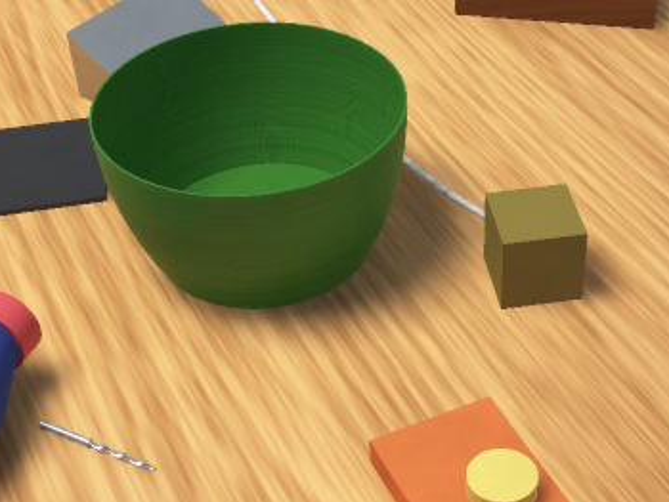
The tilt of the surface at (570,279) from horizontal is 90 deg.
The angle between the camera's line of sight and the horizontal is 39 deg.
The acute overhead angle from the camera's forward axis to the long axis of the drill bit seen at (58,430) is 58 deg.
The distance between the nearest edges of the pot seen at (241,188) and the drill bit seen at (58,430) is 8.2 centimeters.
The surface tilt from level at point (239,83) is 80 deg.
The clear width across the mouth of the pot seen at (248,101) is 12.9 centimeters.
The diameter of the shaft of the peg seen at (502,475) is 2.5 centimeters.
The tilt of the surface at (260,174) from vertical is 89 deg.
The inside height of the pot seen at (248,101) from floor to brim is 6.6 centimeters.
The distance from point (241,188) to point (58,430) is 16.2 centimeters.
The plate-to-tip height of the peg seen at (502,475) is 0.9 centimeters.
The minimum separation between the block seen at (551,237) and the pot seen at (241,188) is 3.7 centimeters.
